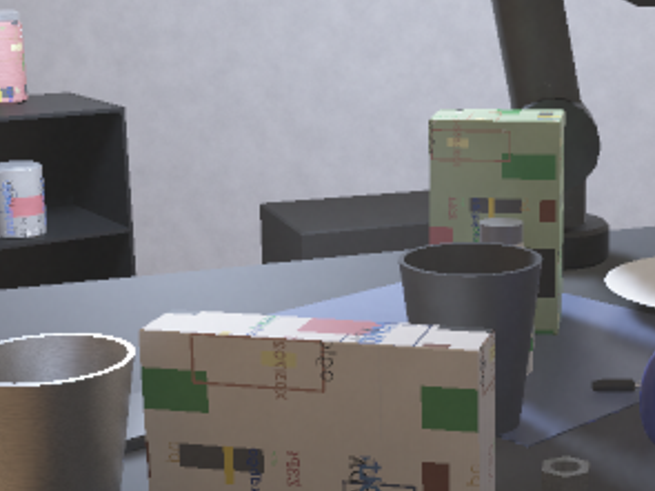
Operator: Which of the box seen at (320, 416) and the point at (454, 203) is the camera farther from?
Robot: The point at (454, 203)
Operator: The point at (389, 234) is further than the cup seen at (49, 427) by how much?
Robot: 1.629 meters
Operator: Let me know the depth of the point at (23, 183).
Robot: 2.152 meters
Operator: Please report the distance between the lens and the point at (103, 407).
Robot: 0.707 meters
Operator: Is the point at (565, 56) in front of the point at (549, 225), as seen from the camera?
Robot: Nope
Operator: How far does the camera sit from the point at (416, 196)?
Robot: 2.559 meters
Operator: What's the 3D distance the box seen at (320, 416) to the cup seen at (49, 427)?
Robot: 0.132 meters
